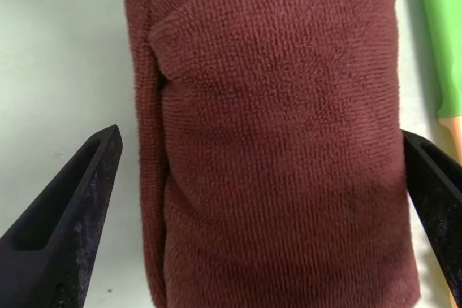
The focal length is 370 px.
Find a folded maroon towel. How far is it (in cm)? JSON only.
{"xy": [273, 142], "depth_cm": 9.0}
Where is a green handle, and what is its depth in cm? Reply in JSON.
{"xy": [452, 40], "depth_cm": 13.1}
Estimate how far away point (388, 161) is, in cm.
9.8
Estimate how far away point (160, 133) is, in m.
0.108
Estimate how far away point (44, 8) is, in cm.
14.7
